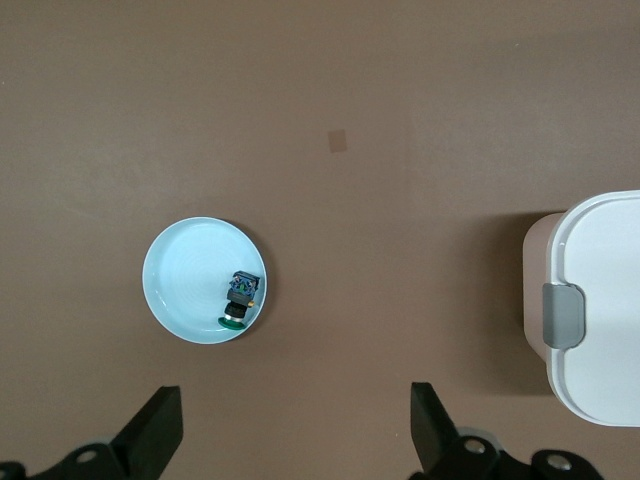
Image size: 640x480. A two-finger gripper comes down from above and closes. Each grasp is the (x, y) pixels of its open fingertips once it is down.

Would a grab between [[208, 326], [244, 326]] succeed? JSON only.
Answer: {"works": false, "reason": "too_narrow"}

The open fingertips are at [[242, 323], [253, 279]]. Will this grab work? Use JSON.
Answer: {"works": false, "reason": "too_narrow"}

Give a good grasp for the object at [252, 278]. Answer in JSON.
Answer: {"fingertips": [[218, 309], [234, 343]]}

